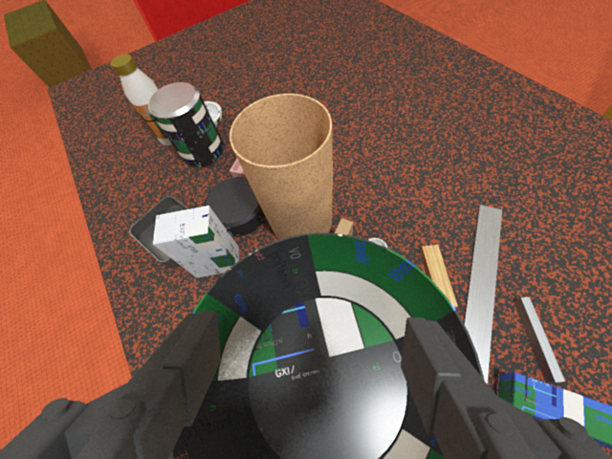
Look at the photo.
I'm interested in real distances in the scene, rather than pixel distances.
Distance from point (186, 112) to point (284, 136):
15.9 cm
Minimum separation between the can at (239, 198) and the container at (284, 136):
0.9 cm
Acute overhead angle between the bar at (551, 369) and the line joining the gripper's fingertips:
86°
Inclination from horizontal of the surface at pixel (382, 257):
83°
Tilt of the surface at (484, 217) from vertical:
89°
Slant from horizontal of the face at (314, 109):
89°
